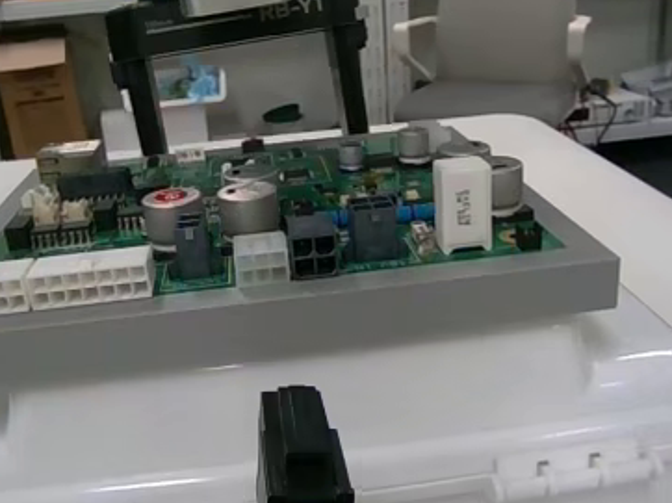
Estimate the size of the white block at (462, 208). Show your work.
Physical size ~ 2.5 cm
Edge pixels: (462, 156), (462, 247)
Size in pixels = 247 - 156 = 91 px
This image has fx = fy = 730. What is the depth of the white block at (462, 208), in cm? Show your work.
Depth = focal length * physical size / size in pixels = 730 * 2.5 / 91 = 20.1 cm
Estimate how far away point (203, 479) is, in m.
0.195
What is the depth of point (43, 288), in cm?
18.9
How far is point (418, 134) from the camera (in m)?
0.281
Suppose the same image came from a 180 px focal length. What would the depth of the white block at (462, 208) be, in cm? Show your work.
Depth = focal length * physical size / size in pixels = 180 * 2.5 / 91 = 4.9 cm
